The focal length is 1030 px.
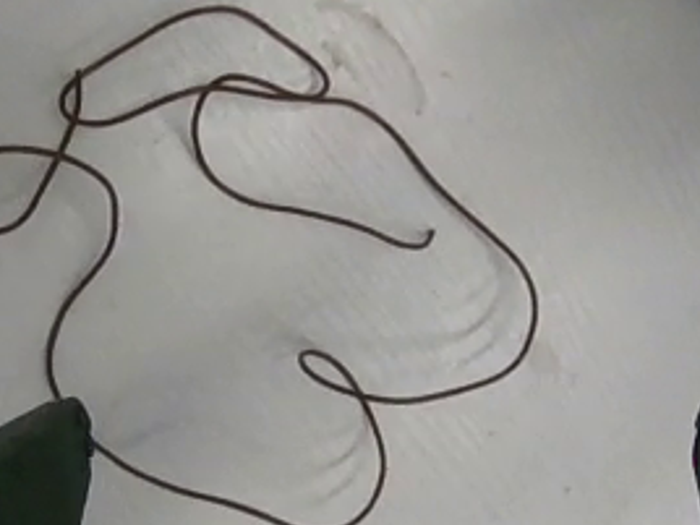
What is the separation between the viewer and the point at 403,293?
0.318 metres

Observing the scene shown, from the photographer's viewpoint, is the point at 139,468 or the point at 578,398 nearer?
the point at 139,468

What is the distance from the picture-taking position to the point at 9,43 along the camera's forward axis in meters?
0.284

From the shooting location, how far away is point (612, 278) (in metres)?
0.336

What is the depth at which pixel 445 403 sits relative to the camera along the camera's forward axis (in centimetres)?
32.6

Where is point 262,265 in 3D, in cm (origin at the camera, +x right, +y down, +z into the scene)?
(-2.6, 0.1, 30.7)

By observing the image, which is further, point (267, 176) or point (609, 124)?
point (609, 124)

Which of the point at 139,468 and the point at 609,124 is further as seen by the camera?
the point at 609,124

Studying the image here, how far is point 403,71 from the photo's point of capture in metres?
0.311

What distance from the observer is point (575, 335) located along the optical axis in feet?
1.098

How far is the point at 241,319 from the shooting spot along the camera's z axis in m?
0.307

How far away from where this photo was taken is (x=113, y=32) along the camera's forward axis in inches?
11.42

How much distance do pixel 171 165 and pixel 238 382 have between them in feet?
0.220

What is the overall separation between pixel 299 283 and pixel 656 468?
0.470 ft

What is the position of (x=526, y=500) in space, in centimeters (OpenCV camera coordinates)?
(5.9, 7.9, 33.7)

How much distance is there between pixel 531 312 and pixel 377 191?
65 mm

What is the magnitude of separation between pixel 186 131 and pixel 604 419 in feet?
0.544

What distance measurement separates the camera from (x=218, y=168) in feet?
0.987

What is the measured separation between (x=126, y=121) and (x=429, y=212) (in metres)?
0.094

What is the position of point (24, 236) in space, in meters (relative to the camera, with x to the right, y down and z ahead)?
(-0.090, -0.007, 0.290)

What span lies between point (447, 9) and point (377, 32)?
2.3 cm
